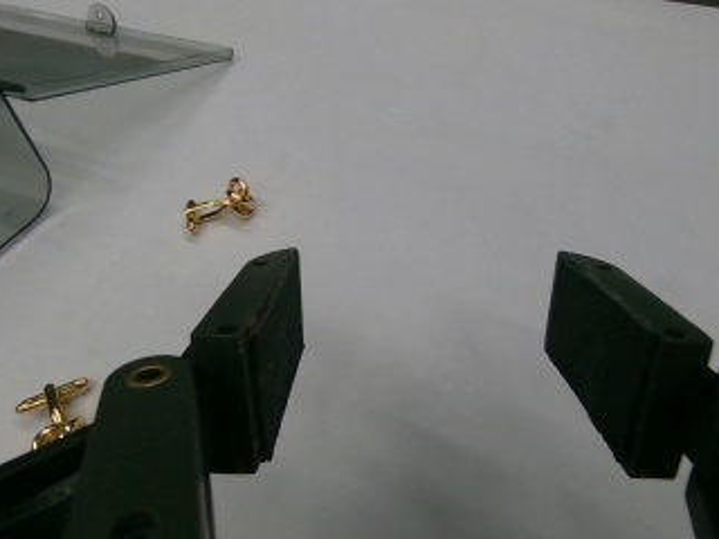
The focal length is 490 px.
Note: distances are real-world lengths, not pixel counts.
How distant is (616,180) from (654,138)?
0.135 ft

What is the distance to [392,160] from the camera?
0.204 meters

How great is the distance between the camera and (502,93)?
23.7 centimetres

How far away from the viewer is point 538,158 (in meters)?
0.203

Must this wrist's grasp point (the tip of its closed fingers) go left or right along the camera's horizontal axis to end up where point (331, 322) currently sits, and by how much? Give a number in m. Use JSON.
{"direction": "left", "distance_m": 0.023}

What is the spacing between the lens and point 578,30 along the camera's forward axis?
0.921ft

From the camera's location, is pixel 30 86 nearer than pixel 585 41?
Yes

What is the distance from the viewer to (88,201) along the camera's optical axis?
0.630 feet

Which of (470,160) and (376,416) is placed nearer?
(376,416)

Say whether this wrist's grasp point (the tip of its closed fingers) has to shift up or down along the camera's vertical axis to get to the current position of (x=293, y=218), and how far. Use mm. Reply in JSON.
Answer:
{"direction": "up", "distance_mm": 25}

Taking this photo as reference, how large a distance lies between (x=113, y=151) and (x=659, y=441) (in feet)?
0.720

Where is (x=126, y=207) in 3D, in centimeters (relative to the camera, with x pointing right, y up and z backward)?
(-8.8, 2.3, -18.9)

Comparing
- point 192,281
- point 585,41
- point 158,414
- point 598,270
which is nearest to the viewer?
point 158,414

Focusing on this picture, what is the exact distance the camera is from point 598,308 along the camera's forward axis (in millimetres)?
82

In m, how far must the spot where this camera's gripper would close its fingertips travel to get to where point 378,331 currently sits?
0.040

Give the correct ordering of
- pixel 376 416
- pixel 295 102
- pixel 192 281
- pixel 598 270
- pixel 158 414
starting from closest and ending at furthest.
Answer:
pixel 158 414, pixel 598 270, pixel 376 416, pixel 192 281, pixel 295 102

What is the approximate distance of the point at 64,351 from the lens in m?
0.148

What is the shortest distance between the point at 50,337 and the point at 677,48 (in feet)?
1.086

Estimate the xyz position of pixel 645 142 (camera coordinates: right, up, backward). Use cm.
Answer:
(12.7, 5.6, -20.9)

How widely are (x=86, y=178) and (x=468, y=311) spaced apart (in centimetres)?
16.0

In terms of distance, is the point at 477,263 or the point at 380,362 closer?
the point at 380,362

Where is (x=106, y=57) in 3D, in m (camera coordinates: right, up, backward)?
(-0.131, 0.111, -0.259)

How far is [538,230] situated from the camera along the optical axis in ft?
0.576

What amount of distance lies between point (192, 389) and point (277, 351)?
2.0 cm

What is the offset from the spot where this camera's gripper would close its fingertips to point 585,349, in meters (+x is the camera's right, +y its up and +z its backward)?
(0.026, -0.008, 0.026)

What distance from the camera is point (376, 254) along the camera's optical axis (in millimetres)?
170

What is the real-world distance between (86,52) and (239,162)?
0.131 metres
